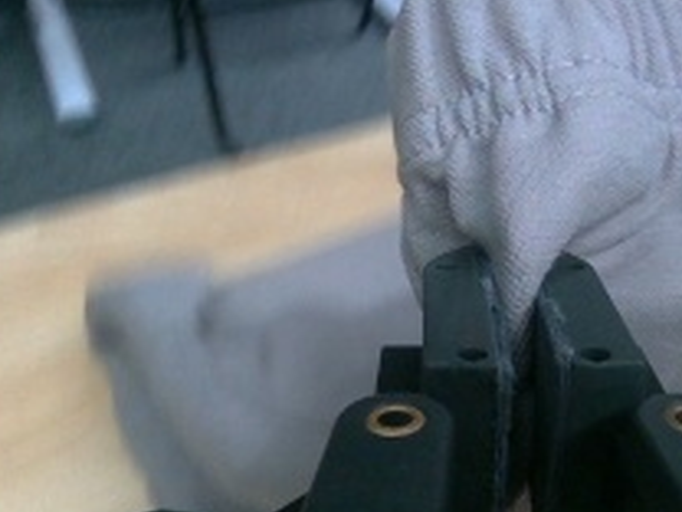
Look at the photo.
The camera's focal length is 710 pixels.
From the camera, how far is the elastic at x=660, y=41, in millimeters? Digits only. Answer: 127
At what distance from the camera does the surface at x=506, y=323 appear, in millimeters? Digits only. Answer: 95
Which lies at the greater depth: the surface at x=411, y=54 or the surface at x=116, y=464? Answer: surface at x=116, y=464
How far from the camera would you say the surface at x=447, y=188 is, in millimeters? Digits only. Answer: 109
Please compute the straight-line distance between the surface at x=195, y=313 and the elastic at x=660, y=41. (in millimeters) Digits only. Answer: 227
Q: distance between the surface at x=411, y=54 and the surface at x=506, y=323, in millimeters? Digits only. Answer: 49
Along the viewing direction, how far away is the surface at x=116, y=214, in millimeters? Digits only. Answer: 361
